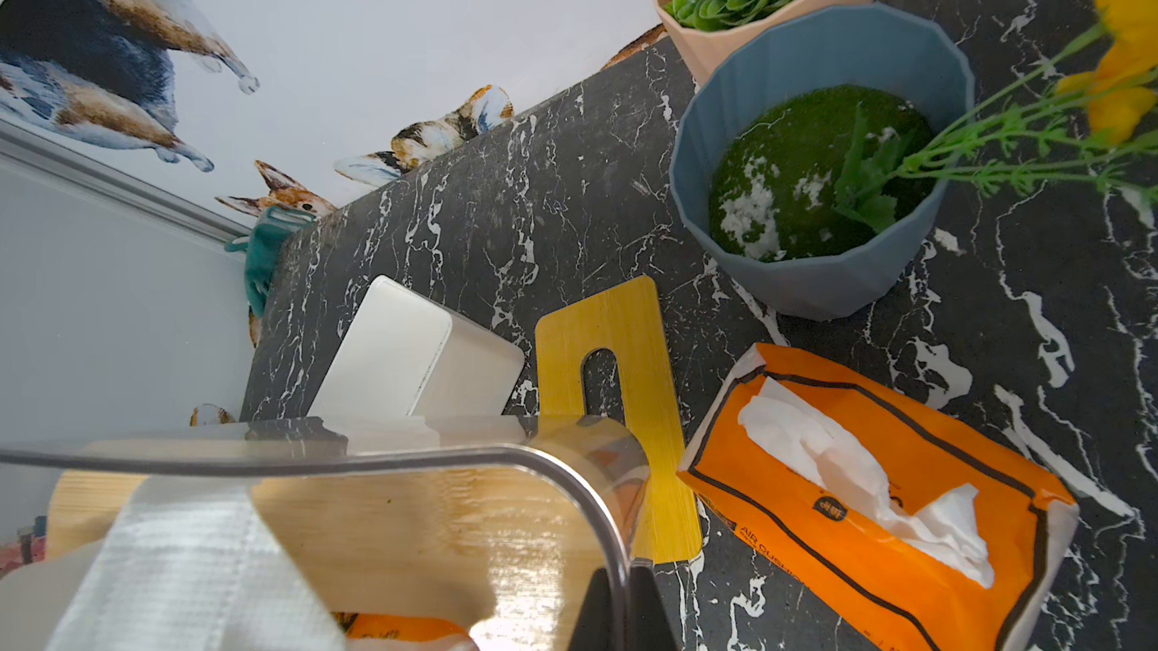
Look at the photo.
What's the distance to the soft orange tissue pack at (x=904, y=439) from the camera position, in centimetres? Approximately 20.6 cm
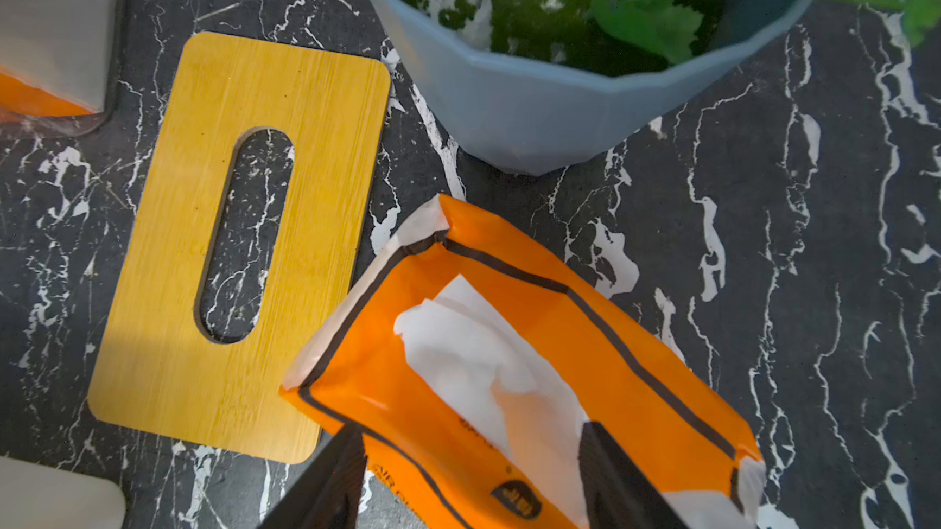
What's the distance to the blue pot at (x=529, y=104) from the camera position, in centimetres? Approximately 9.4 cm
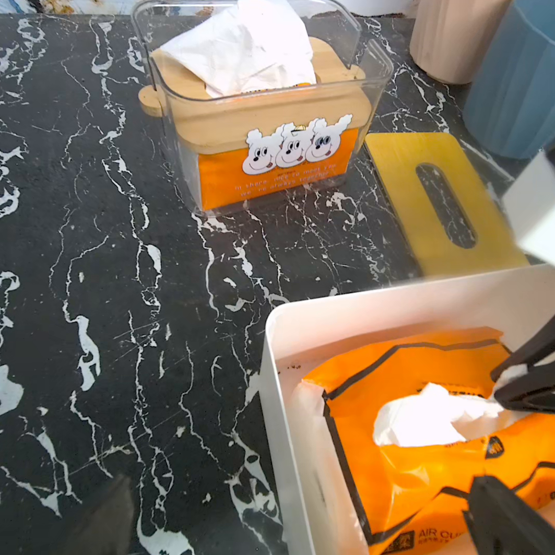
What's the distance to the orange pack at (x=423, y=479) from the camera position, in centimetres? Approximately 15.7 cm
